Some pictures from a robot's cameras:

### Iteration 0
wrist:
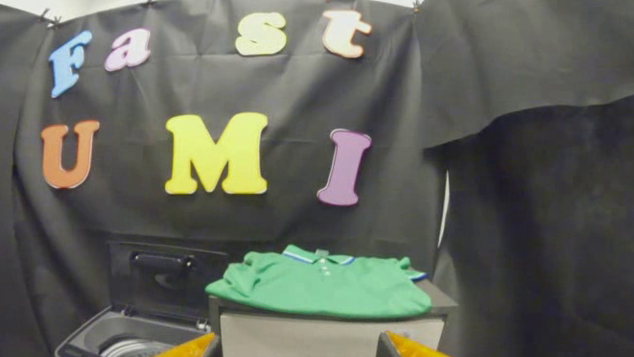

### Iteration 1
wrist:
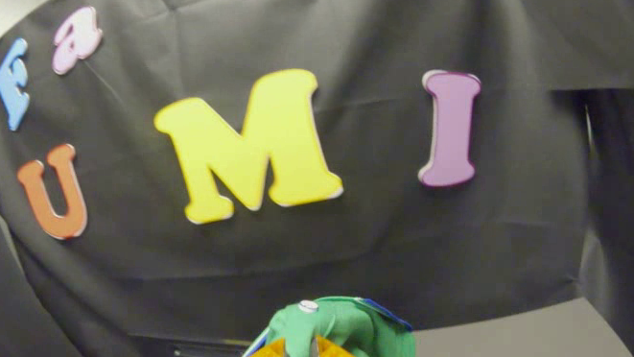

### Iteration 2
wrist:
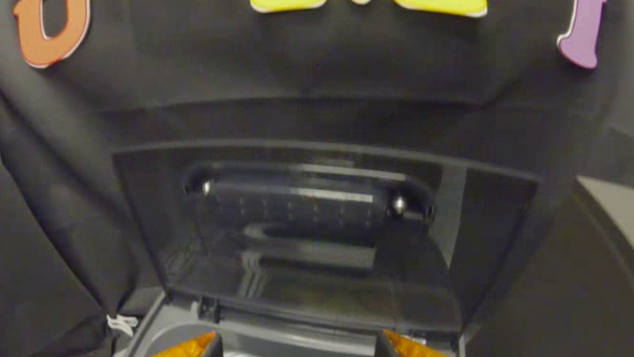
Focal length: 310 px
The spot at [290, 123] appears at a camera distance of 53.4 centimeters.
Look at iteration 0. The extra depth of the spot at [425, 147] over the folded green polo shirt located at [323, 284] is 51.8 centimeters.
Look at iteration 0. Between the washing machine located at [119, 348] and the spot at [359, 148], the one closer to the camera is the washing machine located at [119, 348].
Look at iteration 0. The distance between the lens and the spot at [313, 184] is 104.1 centimeters.
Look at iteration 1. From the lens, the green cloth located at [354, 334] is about 13.8 centimeters away.
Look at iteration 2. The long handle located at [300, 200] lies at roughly 22.6 centimeters from the camera.
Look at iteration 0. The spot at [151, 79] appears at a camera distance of 100.0 centimeters.
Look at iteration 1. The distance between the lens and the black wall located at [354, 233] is 66.4 centimeters.
